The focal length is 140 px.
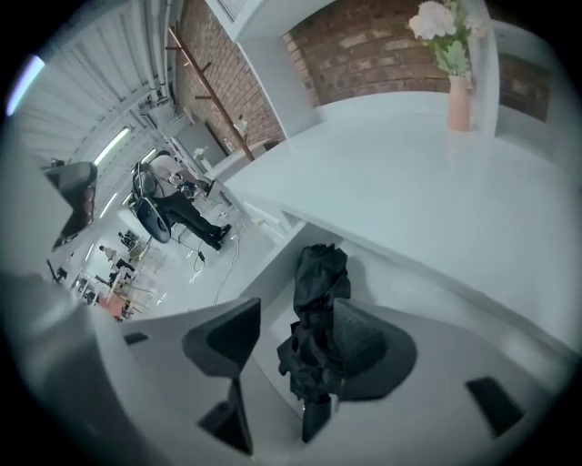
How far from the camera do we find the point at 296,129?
1.838 feet

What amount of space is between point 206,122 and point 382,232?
280.1cm

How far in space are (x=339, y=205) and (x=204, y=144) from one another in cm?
255.7

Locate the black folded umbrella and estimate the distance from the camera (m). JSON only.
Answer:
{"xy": [316, 272], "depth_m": 0.181}

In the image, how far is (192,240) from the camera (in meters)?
2.11

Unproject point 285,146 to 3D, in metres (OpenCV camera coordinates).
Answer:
(-0.037, -0.324, 0.470)

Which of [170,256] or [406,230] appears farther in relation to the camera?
[170,256]

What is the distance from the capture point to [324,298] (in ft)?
0.52

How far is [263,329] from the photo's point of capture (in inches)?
8.20

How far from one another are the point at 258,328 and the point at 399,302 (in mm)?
208

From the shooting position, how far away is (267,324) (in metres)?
0.21

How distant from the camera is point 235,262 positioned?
1358 millimetres

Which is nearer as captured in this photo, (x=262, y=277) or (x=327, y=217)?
(x=327, y=217)

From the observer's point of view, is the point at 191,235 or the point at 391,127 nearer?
the point at 391,127

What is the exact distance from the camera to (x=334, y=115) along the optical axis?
0.52m

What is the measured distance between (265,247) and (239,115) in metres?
1.38

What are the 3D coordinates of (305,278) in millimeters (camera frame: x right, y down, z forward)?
(14, 63, 182)

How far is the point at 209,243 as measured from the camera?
5.025 feet
